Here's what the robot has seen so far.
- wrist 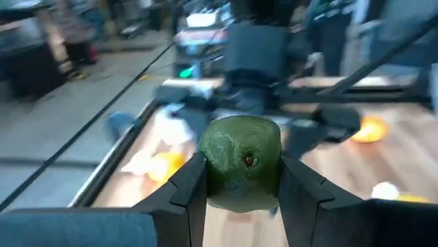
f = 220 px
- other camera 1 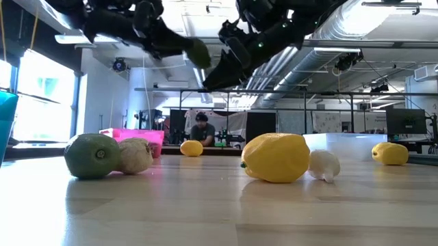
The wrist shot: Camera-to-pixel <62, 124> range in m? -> 2.32 m
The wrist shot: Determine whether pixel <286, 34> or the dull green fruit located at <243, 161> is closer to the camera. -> the dull green fruit located at <243, 161>
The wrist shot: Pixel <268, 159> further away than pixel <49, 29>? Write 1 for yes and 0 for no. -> 0
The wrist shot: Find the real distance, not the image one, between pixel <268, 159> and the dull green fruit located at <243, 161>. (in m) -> 0.01 m
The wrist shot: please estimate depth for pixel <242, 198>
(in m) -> 0.10 m
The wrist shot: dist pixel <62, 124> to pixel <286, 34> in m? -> 2.77 m
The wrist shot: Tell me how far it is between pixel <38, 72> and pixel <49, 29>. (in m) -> 0.97 m
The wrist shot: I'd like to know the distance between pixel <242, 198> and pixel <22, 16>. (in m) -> 4.29 m
